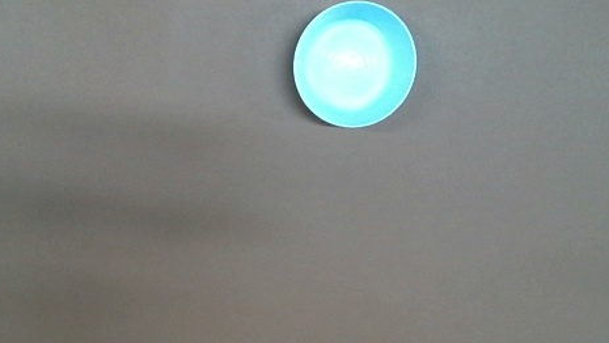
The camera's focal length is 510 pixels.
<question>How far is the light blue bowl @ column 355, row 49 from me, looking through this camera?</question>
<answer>Somewhere near 52.2 cm.</answer>
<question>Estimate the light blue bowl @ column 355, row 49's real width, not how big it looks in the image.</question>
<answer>Something like 12.1 cm.</answer>
